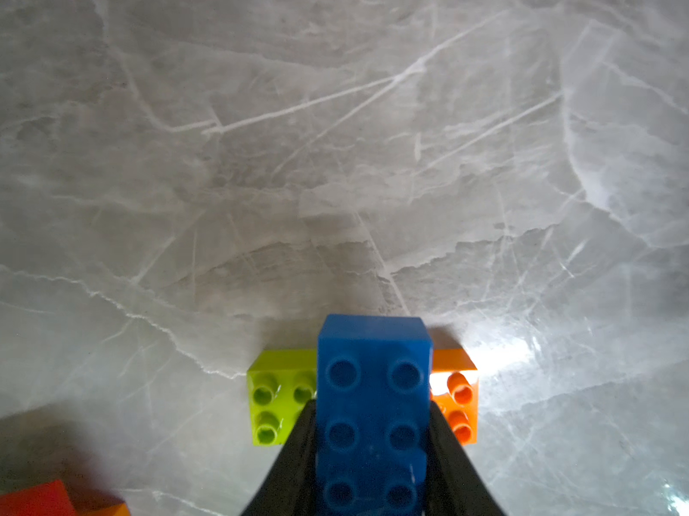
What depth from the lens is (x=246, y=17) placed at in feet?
0.401

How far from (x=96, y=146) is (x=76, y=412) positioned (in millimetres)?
119

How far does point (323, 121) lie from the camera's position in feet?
0.412

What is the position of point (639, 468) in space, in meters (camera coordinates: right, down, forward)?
(0.151, 0.101, 0.136)

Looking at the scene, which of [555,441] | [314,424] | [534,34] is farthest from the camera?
[555,441]

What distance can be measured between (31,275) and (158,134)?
3.37 inches

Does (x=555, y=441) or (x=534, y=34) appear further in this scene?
(x=555, y=441)

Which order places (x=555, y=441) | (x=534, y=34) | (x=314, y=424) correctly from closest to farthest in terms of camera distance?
1. (x=314, y=424)
2. (x=534, y=34)
3. (x=555, y=441)

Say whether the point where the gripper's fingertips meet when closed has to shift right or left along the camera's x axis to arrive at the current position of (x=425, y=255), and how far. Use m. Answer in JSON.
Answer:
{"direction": "right", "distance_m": 0.029}

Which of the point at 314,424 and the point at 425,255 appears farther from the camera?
the point at 425,255

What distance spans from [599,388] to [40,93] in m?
0.282

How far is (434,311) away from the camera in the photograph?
0.133 metres

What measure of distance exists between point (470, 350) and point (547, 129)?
0.326 feet

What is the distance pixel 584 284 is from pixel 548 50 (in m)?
0.098

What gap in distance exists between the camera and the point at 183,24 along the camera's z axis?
0.125 m

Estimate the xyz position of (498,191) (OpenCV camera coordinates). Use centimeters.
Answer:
(6.9, -2.8, 12.3)

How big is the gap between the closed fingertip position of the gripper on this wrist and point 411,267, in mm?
62

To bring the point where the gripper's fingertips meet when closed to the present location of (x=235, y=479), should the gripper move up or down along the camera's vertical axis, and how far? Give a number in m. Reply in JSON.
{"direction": "down", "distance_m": 0.055}

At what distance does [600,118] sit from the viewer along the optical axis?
0.379ft

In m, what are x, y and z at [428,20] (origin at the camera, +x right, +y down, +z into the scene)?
(0.035, -0.092, 0.116)

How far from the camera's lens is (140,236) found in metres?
0.139

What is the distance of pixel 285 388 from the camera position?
12.4cm

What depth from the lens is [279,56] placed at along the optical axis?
12.3 centimetres

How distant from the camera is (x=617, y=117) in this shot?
115 millimetres

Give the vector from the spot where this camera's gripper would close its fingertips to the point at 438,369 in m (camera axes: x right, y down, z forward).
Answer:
(0.031, -0.006, 0.024)

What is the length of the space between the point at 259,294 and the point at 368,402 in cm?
7.7
